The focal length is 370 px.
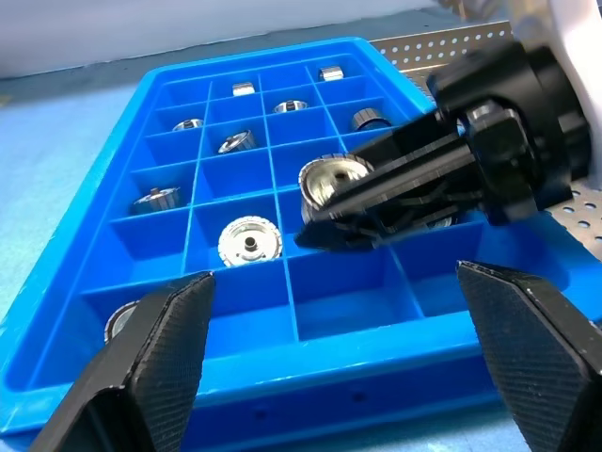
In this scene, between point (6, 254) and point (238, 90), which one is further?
point (238, 90)

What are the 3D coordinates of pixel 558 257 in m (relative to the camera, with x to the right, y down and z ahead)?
(0.099, 0.011, 0.143)

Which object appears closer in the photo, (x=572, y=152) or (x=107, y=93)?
(x=572, y=152)

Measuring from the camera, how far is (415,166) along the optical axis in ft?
0.430

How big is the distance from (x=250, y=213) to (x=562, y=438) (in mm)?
182

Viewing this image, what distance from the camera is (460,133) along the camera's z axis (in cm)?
12.7

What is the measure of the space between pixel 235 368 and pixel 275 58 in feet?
1.029

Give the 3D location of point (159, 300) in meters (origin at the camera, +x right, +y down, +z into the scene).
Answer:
(-0.030, 0.015, 0.079)

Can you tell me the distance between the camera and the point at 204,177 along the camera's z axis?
0.252 m

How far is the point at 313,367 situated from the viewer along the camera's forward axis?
12.3 centimetres

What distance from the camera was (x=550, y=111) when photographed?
0.367 feet

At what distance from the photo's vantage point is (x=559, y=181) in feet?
0.393

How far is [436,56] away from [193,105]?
0.312m

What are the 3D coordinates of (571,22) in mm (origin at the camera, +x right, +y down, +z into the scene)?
(79, -61, 107)

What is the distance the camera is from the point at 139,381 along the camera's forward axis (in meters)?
0.061

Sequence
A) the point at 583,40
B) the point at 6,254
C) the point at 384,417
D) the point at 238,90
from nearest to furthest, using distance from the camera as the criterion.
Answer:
1. the point at 583,40
2. the point at 384,417
3. the point at 6,254
4. the point at 238,90

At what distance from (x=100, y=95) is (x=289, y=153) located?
37.4 cm

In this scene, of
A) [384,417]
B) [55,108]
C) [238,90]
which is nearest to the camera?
[384,417]

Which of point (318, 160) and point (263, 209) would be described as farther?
point (263, 209)

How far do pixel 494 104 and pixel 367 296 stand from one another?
0.118m

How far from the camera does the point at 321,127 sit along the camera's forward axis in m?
0.291

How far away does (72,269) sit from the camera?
173 millimetres
